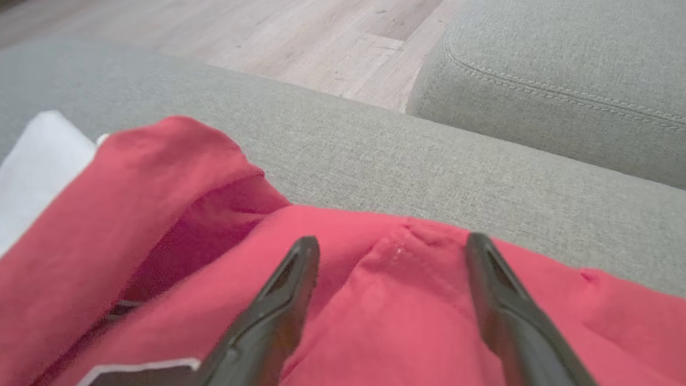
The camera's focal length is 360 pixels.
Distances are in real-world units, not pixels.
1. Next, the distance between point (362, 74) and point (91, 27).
about 97 cm
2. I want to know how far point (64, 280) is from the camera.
about 11 cm
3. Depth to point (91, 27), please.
about 130 cm
